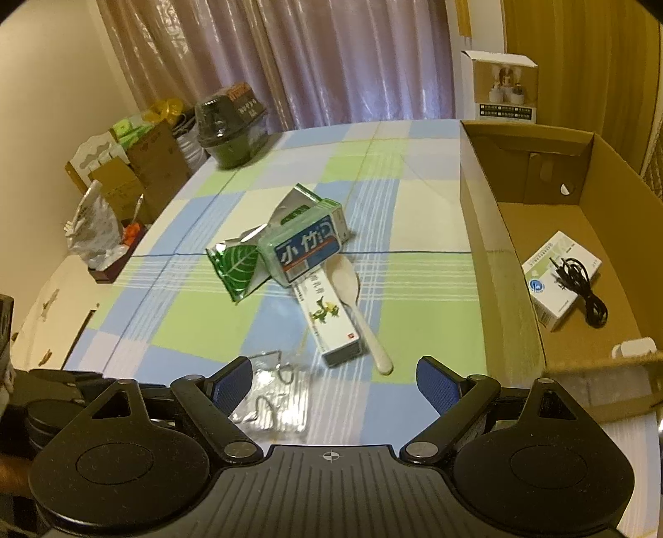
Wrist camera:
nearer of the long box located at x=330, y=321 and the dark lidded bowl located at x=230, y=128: long box
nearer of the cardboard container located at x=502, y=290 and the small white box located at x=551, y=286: cardboard container
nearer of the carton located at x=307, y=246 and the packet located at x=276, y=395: packet
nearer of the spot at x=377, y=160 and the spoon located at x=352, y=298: spoon located at x=352, y=298
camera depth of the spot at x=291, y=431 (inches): 10
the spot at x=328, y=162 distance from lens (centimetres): 56
